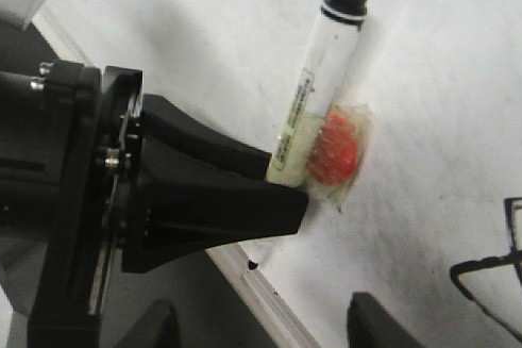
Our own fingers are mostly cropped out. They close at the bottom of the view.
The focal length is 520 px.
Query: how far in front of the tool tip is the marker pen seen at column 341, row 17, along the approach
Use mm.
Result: The axial distance from the jaws to the marker pen seen at column 341, row 17 is 88 mm.
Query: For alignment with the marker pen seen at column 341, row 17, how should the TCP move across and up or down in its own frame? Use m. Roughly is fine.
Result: The alignment correction needed for the marker pen seen at column 341, row 17 in the tool frame is 0.03 m to the right and 0.06 m up.
